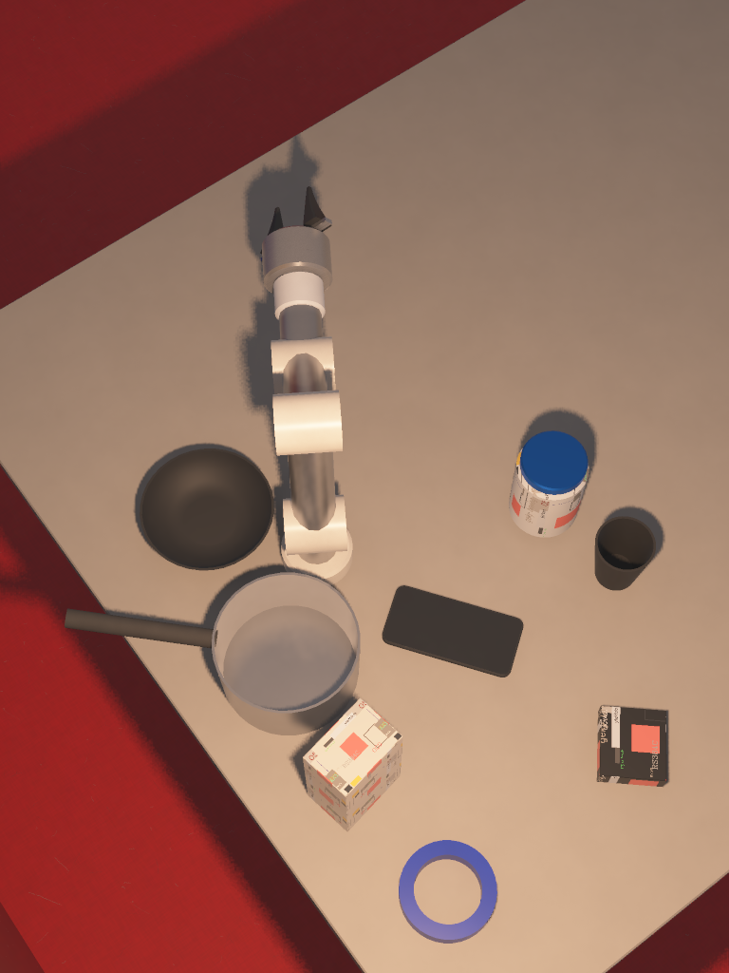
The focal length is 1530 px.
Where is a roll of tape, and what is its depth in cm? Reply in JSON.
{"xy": [469, 861], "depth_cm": 170.7}
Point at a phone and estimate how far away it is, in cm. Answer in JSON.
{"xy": [453, 631], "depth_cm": 184.3}
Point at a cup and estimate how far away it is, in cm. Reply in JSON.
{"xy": [622, 551], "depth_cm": 188.3}
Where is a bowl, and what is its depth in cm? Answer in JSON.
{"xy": [207, 509], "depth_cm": 191.8}
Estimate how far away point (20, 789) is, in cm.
253.2
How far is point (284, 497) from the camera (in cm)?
193.0
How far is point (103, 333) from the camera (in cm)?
203.5
